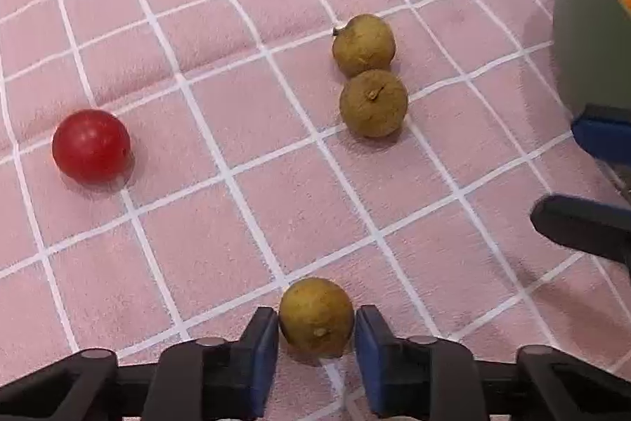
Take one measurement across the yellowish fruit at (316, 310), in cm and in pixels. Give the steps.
Physical size ≈ 2.5 cm
Edge pixels: (316, 277), (316, 355)
Apparent size = 355 − 277 = 78 px
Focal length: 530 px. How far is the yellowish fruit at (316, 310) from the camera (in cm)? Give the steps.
Depth = focal length × physical size / apparent size = 530 × 2.5 / 78 = 17.0 cm
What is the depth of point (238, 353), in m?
0.11
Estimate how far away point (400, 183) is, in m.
0.20
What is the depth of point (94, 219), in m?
0.18
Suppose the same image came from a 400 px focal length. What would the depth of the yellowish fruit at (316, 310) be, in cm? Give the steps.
Depth = focal length × physical size / apparent size = 400 × 2.5 / 78 = 12.8 cm
